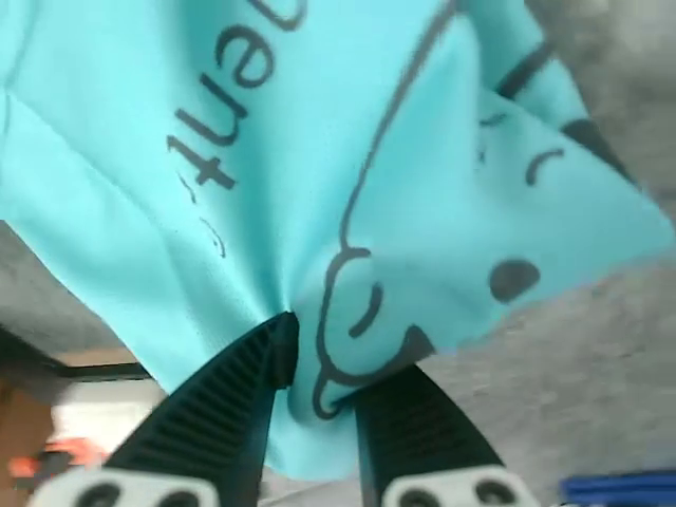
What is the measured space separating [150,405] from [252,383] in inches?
6.14

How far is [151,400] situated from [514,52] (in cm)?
21.6

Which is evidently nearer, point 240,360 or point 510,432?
point 240,360

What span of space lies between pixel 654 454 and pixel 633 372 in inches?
2.26

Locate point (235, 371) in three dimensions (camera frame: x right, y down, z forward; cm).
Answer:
(-2.5, 2.6, 10.6)

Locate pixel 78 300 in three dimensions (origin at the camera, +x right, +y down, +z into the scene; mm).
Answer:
(-120, 21, 214)

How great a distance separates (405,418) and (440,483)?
0.020 m

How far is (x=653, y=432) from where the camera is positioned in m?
0.203

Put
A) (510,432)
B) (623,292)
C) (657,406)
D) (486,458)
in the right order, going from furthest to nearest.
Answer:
(510,432)
(657,406)
(623,292)
(486,458)

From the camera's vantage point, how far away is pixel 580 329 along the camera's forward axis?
0.177m

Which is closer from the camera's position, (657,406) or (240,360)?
(240,360)

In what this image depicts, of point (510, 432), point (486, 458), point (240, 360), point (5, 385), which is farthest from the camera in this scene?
point (5, 385)

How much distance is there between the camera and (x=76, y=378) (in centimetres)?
25.0

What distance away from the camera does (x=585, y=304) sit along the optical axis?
0.558ft

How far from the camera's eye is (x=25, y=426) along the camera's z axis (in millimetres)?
250

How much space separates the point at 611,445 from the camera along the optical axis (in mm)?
213

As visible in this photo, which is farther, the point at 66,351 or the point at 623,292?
the point at 66,351

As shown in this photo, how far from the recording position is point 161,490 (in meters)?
0.071

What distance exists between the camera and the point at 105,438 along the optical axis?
25.2 centimetres

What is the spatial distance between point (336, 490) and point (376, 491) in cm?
22.1

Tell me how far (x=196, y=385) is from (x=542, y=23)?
11.8 centimetres

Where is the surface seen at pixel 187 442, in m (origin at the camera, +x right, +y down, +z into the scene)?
(-0.029, 0.034, 0.086)

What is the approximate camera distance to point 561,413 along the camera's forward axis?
0.206 meters
